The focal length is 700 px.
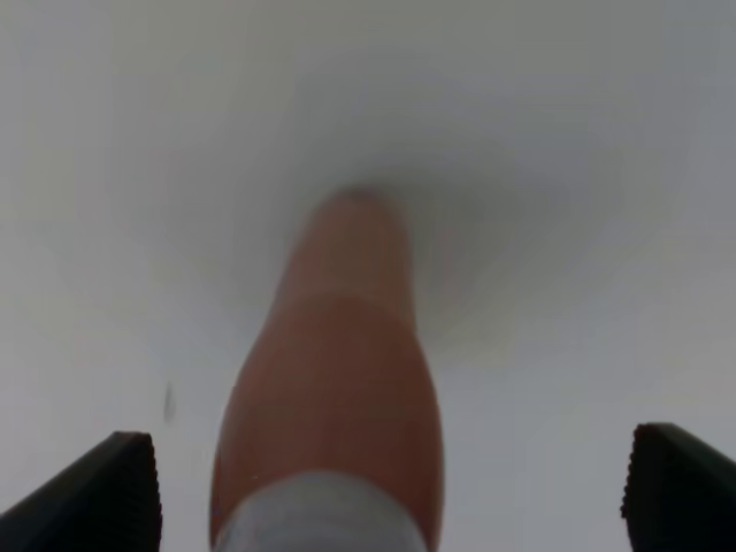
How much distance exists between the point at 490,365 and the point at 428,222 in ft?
0.153

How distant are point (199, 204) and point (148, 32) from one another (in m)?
0.044

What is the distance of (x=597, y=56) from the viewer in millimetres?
179

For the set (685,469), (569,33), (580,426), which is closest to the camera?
(685,469)

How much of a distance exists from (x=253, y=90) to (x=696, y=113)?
0.375 ft

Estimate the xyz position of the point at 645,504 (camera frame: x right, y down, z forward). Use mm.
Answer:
(43, 36, 110)

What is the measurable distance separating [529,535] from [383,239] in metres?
0.114

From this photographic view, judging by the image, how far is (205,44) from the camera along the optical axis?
17.7 cm

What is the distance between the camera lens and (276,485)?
0.312ft

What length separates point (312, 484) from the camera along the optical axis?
94 mm

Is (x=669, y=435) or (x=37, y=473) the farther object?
(x=37, y=473)

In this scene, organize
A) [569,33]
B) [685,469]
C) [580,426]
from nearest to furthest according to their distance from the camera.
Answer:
[685,469] → [569,33] → [580,426]

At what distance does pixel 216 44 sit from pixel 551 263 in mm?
106

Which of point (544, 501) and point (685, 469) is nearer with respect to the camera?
point (685, 469)

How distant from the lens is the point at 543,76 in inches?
7.09

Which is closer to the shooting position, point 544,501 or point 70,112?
point 70,112

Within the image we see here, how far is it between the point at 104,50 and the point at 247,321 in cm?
8.0

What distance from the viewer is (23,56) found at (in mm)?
178

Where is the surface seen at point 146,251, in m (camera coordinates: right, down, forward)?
(-0.061, -0.006, 0.193)

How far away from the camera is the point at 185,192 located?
0.189m

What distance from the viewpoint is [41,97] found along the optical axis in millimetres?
181

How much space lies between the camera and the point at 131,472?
10.4cm

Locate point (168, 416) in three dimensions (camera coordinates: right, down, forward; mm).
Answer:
(-59, 43, 208)
